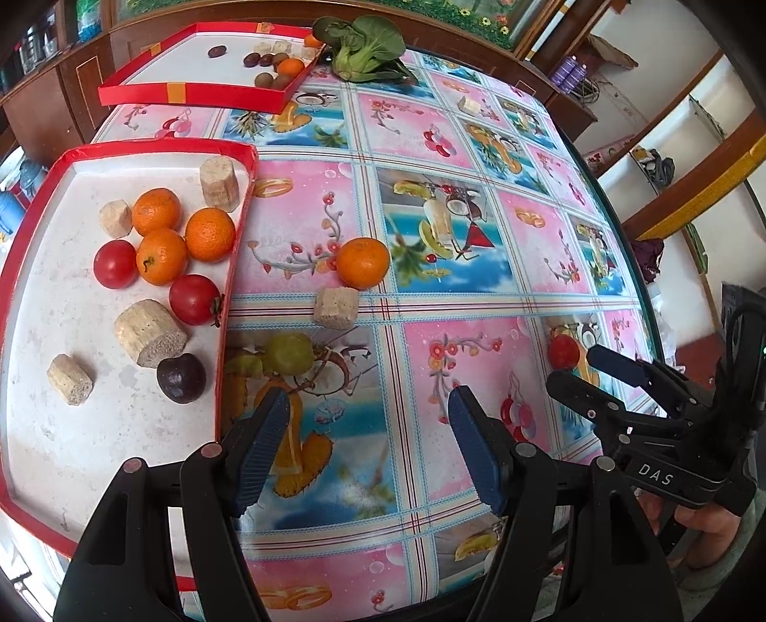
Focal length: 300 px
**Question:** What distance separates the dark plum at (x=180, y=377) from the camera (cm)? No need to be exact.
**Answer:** approximately 13 centimetres

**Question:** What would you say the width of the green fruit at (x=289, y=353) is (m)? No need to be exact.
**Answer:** approximately 0.03 metres

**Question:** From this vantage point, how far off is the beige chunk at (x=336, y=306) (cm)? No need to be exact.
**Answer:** approximately 17 centimetres

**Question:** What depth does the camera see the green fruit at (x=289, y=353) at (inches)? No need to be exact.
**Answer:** approximately 6 inches

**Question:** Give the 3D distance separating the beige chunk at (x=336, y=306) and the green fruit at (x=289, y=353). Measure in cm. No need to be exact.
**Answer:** approximately 4 centimetres

